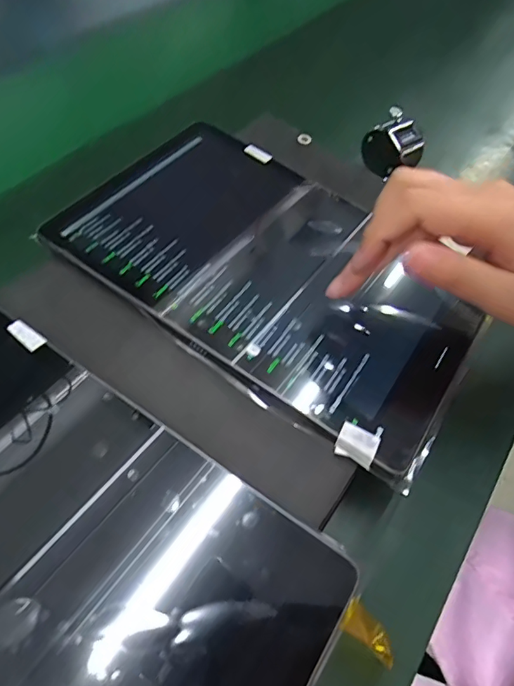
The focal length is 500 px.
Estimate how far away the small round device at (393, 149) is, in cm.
40.4
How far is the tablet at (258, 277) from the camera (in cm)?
31.2
